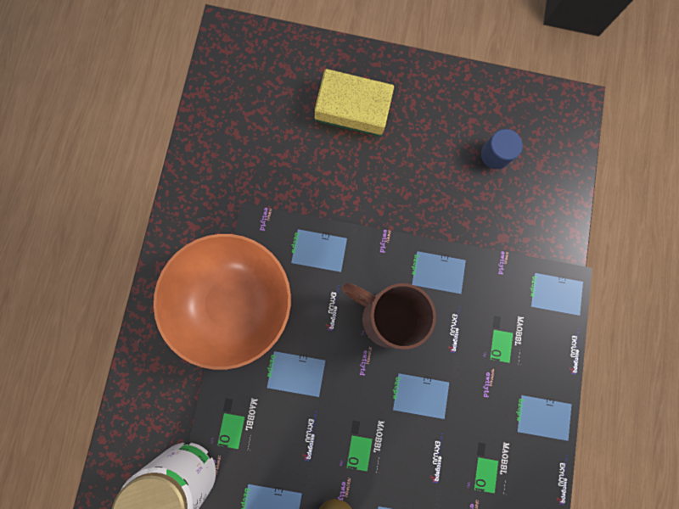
Question: Give me the depth of the cylinder at (502, 148). Answer in centimeters. No need to be exact. Digits only.
Answer: 63

Question: farther from camera: the mug at (395, 315) or the surface at (172, 495)?
Answer: mug at (395, 315)

Question: From this vantage point, how far off is the bowl at (221, 301) in centimeters? No need to be exact. Digits only.
Answer: 61

Question: Estimate the distance from the camera to the sponge at (353, 103). Answer in centimeters. No need to be exact. Digits only.
Answer: 63

